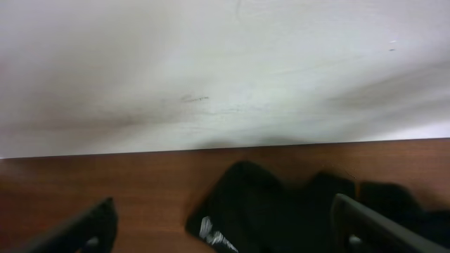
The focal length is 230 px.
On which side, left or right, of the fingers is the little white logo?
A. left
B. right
A
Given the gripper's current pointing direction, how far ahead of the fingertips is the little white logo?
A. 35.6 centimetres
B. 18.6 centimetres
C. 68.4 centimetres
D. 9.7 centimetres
B
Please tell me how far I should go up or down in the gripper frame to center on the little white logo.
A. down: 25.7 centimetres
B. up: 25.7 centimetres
A
